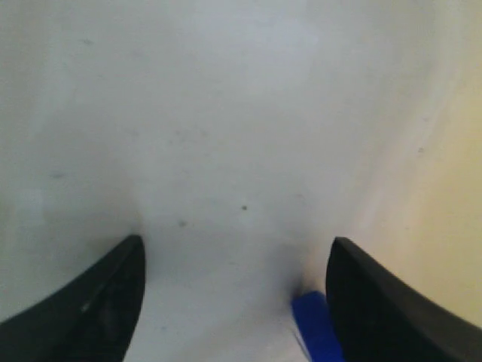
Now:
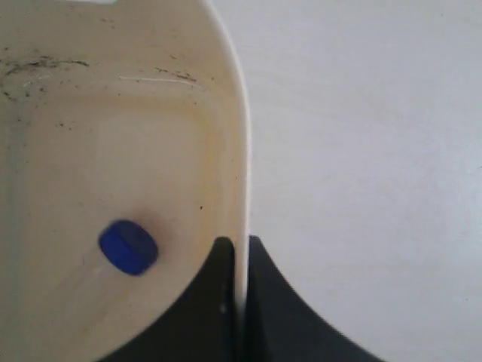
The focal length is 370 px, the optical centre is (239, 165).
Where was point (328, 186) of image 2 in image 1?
out of view
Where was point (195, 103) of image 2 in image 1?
out of view
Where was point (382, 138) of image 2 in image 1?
out of view
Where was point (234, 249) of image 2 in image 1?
on the gripper
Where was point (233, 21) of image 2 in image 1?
out of view
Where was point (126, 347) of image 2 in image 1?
on the gripper
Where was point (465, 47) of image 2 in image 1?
out of view
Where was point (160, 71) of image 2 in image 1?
out of view
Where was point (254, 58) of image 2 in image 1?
out of view
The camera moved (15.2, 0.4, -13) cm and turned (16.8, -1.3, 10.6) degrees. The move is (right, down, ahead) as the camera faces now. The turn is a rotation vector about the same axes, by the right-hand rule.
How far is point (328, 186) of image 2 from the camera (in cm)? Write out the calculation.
Match in image 1: out of view, so can't triangulate
Depth by eye ≈ 29.8 cm
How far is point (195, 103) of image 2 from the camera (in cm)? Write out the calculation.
Match in image 1: out of view, so can't triangulate
Depth by eye ≈ 25.0 cm
